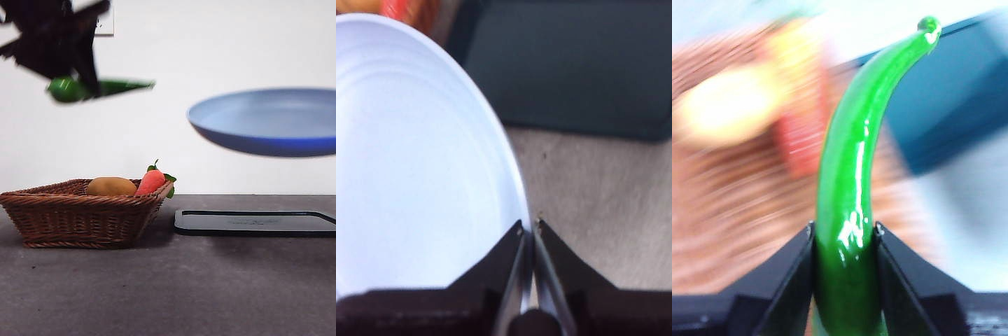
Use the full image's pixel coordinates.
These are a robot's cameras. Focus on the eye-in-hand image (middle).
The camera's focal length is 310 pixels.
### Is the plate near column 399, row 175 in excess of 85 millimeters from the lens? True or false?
true

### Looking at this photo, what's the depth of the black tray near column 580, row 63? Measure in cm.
Depth: 31.2 centimeters.

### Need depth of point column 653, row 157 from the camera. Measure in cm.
27.0 centimeters, roughly.

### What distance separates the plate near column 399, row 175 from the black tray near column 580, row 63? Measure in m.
Somewhere around 0.217 meters.

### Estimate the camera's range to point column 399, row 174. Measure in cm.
It's roughly 18.1 centimeters from the lens.

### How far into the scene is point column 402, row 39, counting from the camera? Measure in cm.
15.1 centimeters, roughly.

